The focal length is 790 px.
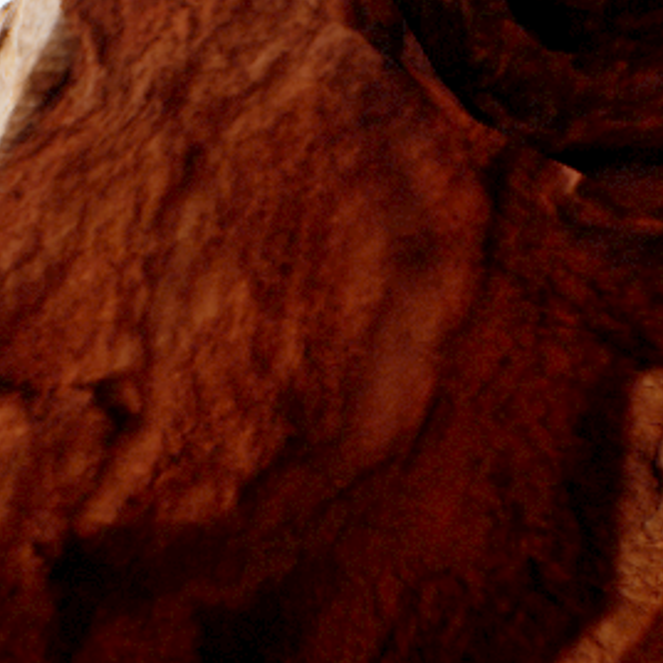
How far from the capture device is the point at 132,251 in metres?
3.32

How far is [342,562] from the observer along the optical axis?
8.75ft

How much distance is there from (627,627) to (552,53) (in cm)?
464

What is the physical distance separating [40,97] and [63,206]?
73 cm

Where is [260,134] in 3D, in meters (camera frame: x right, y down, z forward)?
(-0.29, -0.80, 3.48)

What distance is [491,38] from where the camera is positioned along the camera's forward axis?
5.97 m

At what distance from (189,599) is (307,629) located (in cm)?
45

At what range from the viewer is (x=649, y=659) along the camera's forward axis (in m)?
1.88

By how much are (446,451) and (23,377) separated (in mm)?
1697

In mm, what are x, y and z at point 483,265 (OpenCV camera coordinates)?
(568, -227, 2988)

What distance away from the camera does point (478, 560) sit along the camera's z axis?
228 cm

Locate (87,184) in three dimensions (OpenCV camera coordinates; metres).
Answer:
(-1.02, -0.59, 3.49)

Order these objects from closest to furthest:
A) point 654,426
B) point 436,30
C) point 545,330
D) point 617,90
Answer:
point 654,426
point 545,330
point 617,90
point 436,30

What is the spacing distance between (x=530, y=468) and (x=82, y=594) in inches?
65.1

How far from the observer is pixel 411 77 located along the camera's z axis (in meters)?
3.65

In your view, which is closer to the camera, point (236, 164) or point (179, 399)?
point (179, 399)

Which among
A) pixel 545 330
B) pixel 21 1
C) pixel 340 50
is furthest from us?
pixel 21 1

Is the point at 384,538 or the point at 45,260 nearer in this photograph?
the point at 384,538

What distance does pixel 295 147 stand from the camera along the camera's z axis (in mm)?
3430

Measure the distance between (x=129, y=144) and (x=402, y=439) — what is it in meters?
1.80

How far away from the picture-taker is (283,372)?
2.98 m

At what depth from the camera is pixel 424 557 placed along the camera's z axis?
95.3 inches

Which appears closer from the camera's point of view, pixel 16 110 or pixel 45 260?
pixel 45 260
